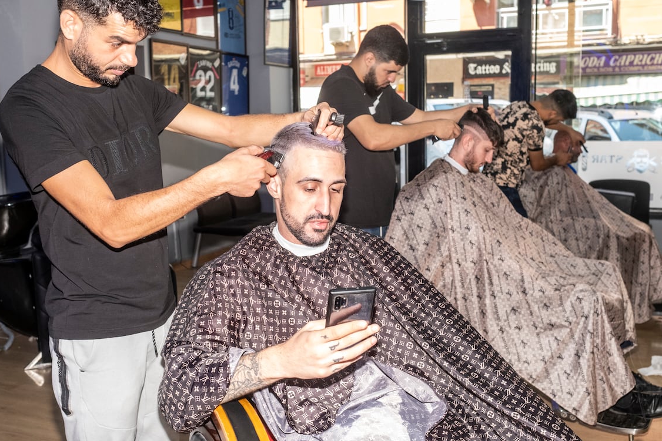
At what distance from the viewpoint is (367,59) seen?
2.77m

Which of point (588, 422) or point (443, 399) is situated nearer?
point (443, 399)

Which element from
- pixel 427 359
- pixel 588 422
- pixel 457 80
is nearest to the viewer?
pixel 427 359

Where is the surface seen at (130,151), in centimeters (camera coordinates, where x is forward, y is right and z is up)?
(149, -46, 16)

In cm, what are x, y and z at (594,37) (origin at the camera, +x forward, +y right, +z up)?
(556, 227, 158)

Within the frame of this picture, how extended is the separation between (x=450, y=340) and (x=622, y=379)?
3.78ft

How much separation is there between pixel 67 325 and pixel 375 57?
1786 millimetres

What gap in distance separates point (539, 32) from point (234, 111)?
2.88 m

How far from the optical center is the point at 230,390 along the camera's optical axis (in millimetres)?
1247

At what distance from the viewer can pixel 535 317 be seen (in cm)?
255

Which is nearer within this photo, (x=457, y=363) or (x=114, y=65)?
(x=114, y=65)

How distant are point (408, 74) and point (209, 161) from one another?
2.08 meters

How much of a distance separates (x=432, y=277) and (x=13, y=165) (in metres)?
2.81

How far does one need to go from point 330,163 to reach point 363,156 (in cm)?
113

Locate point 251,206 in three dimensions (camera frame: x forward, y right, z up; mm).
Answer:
(5956, -724, 124)

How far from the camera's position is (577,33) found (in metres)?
5.62

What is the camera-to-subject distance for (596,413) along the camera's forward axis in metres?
2.44

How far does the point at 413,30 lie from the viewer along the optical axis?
20.3 ft

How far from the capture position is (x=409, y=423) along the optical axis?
4.66 ft

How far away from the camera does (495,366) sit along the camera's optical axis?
1.64 m

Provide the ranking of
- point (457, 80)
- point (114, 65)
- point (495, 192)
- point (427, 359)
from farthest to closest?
point (457, 80) > point (495, 192) > point (427, 359) > point (114, 65)

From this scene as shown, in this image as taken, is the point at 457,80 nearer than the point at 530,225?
No

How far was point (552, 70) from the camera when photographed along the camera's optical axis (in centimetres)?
571
